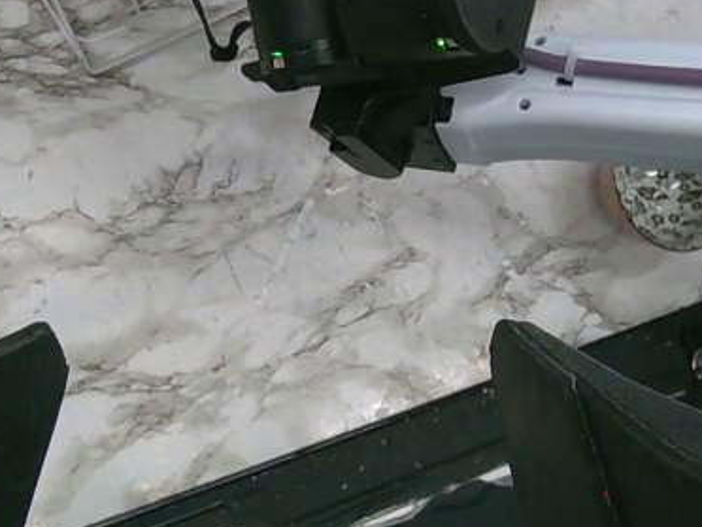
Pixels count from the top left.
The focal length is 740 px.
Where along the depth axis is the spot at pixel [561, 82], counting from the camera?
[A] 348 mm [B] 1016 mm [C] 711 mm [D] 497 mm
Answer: [A] 348 mm
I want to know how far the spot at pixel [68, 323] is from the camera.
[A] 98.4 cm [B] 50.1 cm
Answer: [B] 50.1 cm
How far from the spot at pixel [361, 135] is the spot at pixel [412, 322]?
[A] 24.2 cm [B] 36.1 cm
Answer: [A] 24.2 cm
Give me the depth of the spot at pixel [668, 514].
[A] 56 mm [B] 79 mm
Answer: [B] 79 mm
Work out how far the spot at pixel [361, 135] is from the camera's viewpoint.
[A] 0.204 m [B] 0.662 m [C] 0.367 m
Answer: [C] 0.367 m
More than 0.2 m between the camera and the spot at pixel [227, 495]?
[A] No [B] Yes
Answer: [B] Yes
